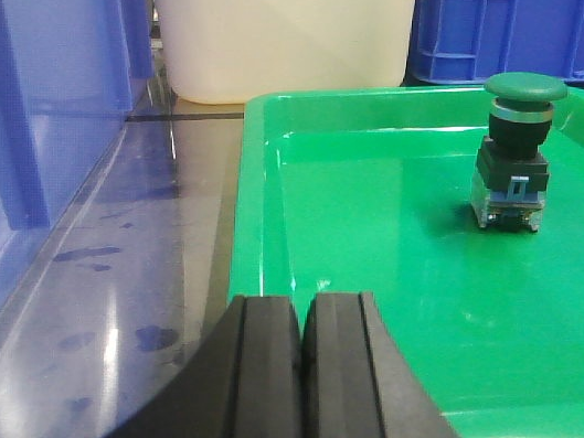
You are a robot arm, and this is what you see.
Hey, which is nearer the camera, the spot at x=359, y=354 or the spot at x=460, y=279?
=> the spot at x=359, y=354
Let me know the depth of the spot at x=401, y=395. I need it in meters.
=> 0.080 metres
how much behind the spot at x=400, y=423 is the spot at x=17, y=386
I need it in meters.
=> 0.126 metres
